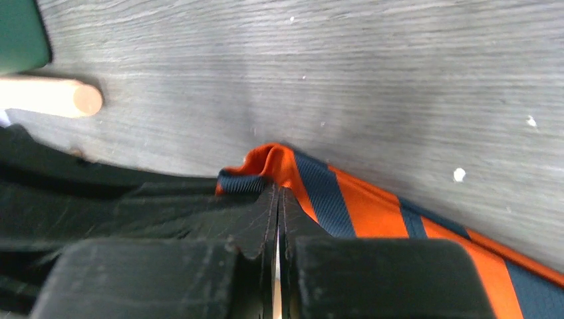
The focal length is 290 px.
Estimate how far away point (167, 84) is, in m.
0.19
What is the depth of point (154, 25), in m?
0.18
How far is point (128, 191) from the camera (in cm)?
12.2
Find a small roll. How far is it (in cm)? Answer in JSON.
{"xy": [65, 98], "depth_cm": 23.1}
